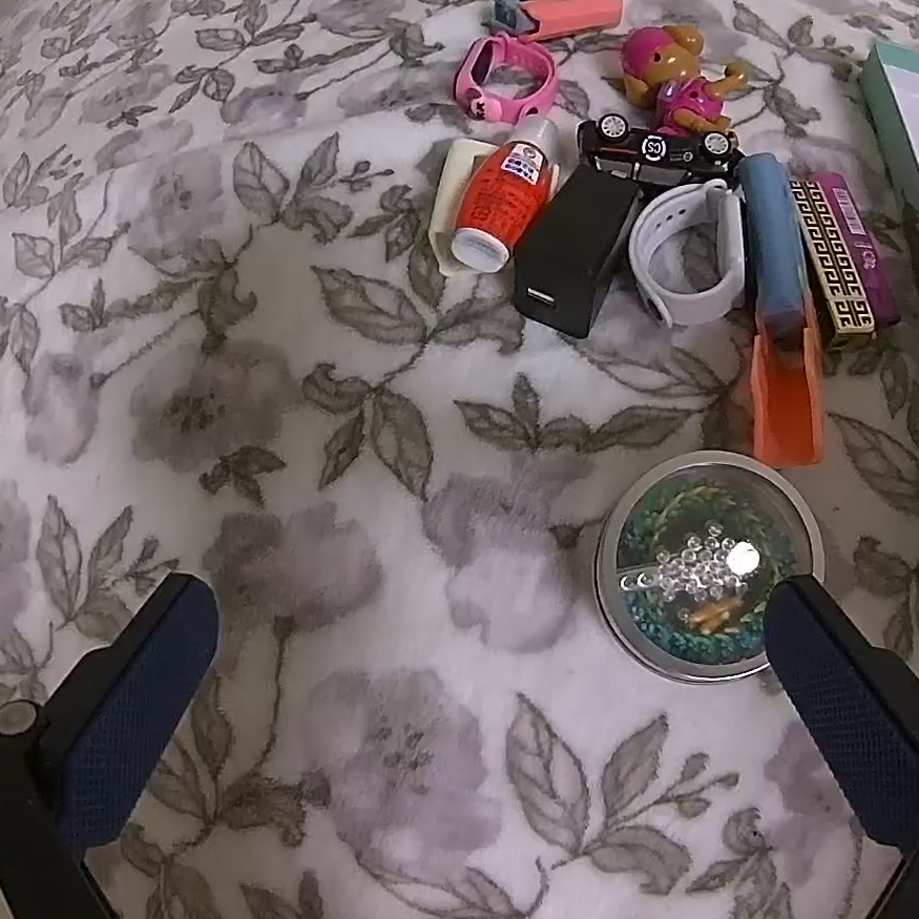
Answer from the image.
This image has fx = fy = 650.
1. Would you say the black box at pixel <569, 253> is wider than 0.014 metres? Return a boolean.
true
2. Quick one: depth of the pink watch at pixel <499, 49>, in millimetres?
314
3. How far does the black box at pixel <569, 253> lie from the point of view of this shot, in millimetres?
214
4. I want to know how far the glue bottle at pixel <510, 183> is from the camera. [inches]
8.8
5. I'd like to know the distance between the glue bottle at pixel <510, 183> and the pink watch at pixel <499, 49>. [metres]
0.142
